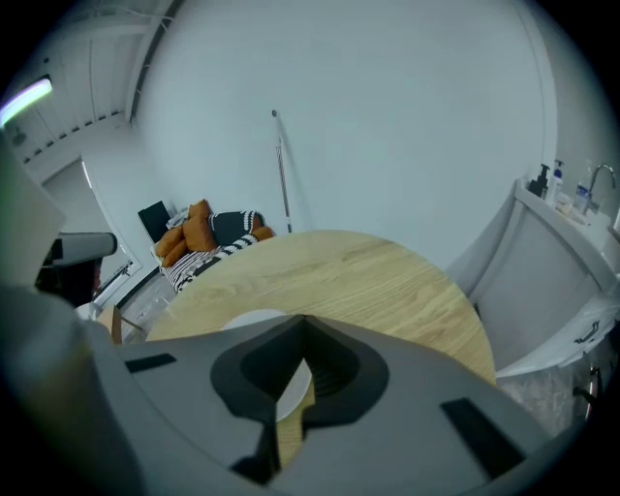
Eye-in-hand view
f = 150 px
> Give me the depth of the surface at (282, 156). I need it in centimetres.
About 64.2cm from the camera.
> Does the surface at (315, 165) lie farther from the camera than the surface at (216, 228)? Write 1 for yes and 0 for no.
0
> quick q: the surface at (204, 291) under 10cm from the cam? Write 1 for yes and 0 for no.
0
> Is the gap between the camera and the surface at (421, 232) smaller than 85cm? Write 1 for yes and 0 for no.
1
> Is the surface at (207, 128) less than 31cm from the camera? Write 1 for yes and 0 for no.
0
